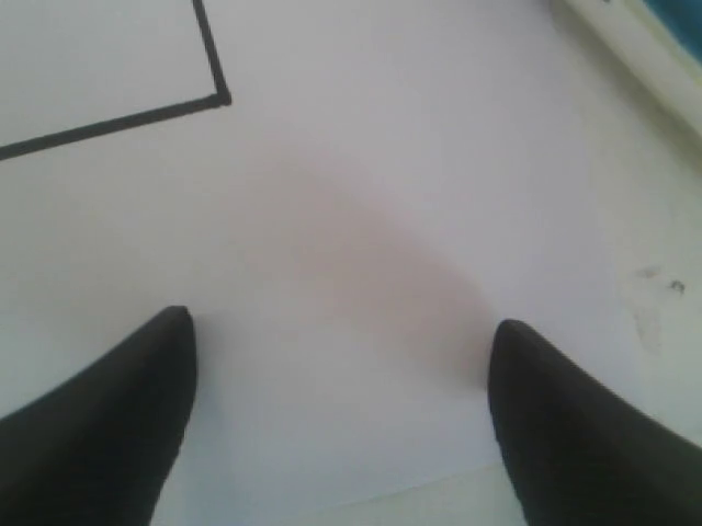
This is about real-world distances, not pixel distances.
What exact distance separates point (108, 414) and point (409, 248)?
74 millimetres

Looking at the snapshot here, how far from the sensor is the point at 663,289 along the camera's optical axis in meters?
0.132

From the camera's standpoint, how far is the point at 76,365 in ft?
0.408

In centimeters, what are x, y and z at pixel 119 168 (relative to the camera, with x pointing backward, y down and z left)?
(-12.4, -1.7, 5.3)

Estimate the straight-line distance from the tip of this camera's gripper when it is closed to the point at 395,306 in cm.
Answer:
2.1

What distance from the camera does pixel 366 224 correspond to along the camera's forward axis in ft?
0.419

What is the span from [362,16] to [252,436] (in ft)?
0.333

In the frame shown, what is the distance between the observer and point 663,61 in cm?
11.8

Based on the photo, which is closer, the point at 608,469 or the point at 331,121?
the point at 608,469

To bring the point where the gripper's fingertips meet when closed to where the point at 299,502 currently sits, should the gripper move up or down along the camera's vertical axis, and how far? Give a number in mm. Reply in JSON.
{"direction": "down", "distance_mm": 30}

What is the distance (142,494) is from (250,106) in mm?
82

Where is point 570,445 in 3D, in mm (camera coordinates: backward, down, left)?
(-86, 32, -35)

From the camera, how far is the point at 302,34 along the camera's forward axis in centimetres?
12.6

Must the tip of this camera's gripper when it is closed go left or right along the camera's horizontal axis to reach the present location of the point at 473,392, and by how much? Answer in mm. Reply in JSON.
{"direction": "right", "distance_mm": 30}

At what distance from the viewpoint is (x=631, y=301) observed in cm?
13.1

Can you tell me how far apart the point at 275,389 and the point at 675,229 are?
103 mm

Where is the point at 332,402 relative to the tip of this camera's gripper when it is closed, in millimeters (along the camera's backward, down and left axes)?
(-8, 6, 3)

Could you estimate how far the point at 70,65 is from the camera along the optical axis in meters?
0.124

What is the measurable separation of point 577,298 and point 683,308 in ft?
0.087

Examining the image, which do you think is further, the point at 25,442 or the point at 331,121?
the point at 331,121

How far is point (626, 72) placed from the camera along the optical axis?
13.0 centimetres

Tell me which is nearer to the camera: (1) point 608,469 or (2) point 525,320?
(1) point 608,469

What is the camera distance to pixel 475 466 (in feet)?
0.428

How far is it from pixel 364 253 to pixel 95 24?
3.18 inches

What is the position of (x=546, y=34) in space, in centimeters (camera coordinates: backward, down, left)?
(-12.9, -4.9, -4.7)
